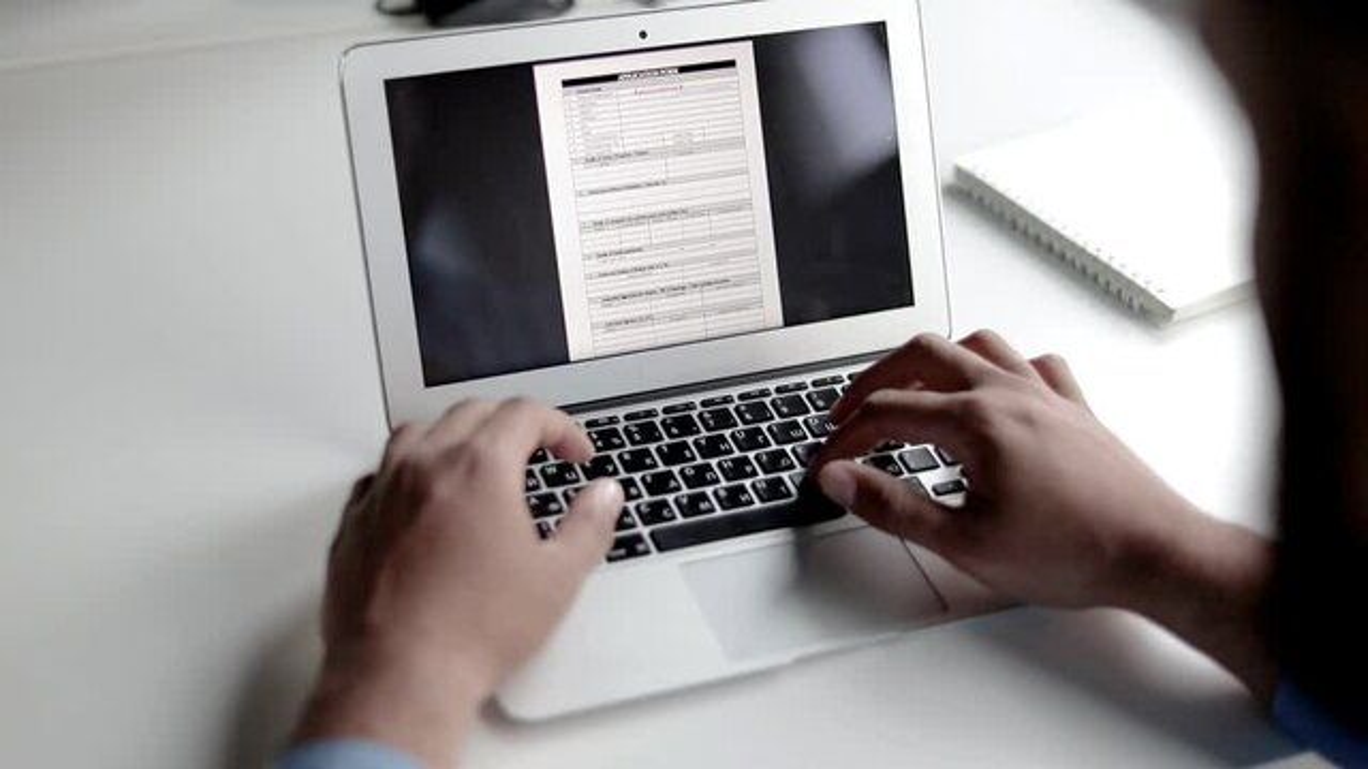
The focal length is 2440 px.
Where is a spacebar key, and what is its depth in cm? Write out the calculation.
Position in the image: (744, 524)
Edge pixels: (653, 539), (841, 509)
Size in the image = √((841 - 653)² + (539 - 509)²) = 190 px
Physical size ≈ 9.4 cm
Depth = focal length · physical size / size in the image = 2440 · 9.4 / 190 = 120.7 cm
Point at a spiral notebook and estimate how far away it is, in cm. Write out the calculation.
Position in the image: (1133, 201)
Edge pixels: (958, 161), (1251, 231)
Size in the image = √((1251 - 958)² + (231 - 161)²) = 301 px
Physical size ≈ 18.2 cm
Depth = focal length · physical size / size in the image = 2440 · 18.2 / 301 = 147.5 cm
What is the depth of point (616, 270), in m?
1.279
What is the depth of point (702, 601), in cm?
116.7
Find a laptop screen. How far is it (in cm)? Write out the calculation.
Position in the image: (650, 199)
Edge pixels: (407, 238), (898, 161)
Size in the image = √((898 - 407)² + (238 - 161)²) = 497 px
Physical size ≈ 26.1 cm
Depth = focal length · physical size / size in the image = 2440 · 26.1 / 497 = 128.1 cm
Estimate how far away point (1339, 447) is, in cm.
88.2
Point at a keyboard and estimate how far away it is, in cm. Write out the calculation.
Position in the image: (719, 466)
Edge pixels: (526, 488), (945, 453)
Size in the image = √((945 - 526)² + (488 - 453)²) = 420 px
Physical size ≈ 21.4 cm
Depth = focal length · physical size / size in the image = 2440 · 21.4 / 420 = 124.3 cm
